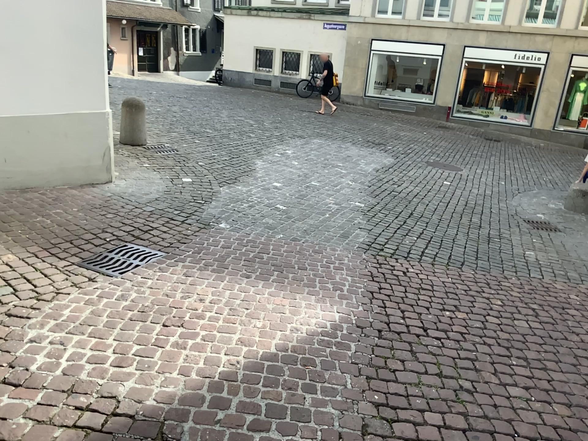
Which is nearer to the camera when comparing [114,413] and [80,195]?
[114,413]

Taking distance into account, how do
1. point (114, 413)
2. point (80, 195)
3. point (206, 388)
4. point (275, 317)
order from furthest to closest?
point (80, 195), point (275, 317), point (206, 388), point (114, 413)

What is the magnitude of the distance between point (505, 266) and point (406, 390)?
2.42 metres

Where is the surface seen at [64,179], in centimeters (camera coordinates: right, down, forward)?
(-224, -41, 484)

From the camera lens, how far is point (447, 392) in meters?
2.41

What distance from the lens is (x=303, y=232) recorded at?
178 inches

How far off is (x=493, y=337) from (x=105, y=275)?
2.50 meters

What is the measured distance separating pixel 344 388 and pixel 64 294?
1.72 meters

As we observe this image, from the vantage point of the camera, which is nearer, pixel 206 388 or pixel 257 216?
pixel 206 388

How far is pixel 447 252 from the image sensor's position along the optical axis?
4465mm

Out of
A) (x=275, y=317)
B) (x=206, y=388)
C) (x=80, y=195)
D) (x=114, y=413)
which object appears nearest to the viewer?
(x=114, y=413)

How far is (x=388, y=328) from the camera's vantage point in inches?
117

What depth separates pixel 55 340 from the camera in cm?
241

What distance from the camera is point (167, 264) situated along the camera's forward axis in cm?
344

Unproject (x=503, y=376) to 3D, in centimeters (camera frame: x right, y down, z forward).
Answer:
(115, 84, 261)

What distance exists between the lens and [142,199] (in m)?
4.74

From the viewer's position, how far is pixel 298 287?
3373 millimetres

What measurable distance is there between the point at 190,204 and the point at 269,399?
9.70 ft

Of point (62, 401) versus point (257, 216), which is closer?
point (62, 401)

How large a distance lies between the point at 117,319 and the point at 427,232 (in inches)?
128

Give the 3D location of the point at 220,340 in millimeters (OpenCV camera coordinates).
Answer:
(-368, 638, 2604)

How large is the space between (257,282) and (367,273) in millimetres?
926

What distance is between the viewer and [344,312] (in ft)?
10.2
